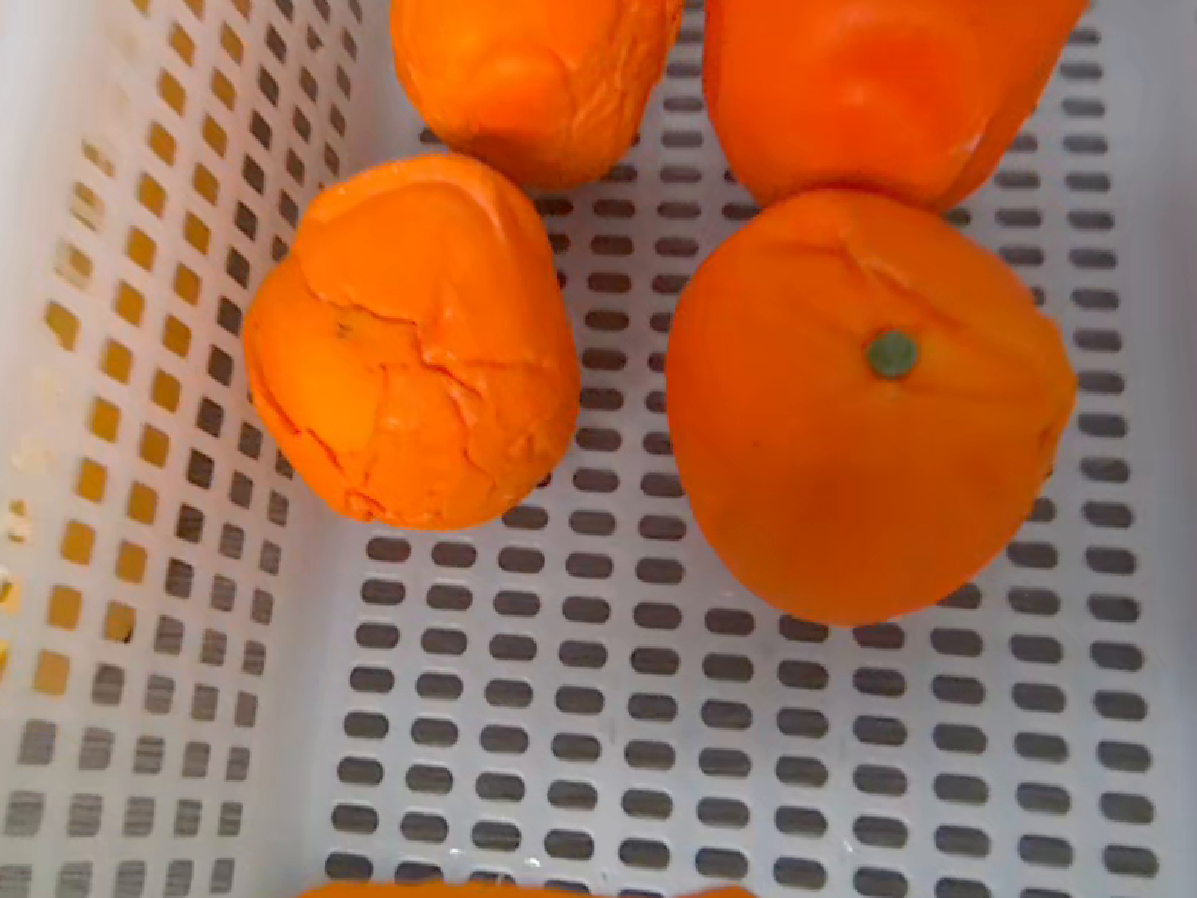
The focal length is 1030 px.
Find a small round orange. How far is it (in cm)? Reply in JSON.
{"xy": [408, 338], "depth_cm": 19.2}
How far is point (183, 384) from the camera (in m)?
0.20
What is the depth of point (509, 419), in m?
0.19
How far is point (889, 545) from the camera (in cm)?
17.3
